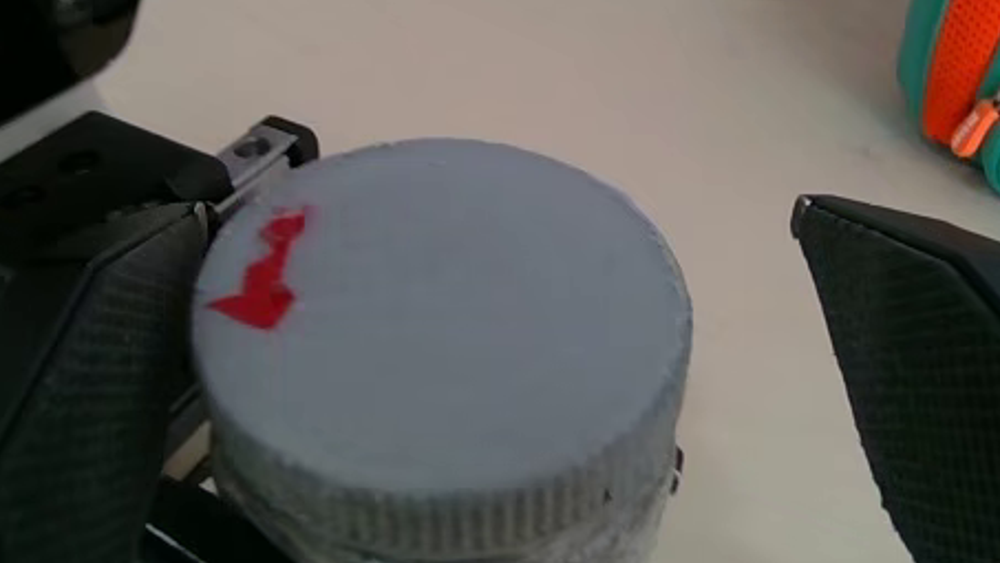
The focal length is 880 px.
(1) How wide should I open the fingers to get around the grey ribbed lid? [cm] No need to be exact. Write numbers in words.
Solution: four centimetres
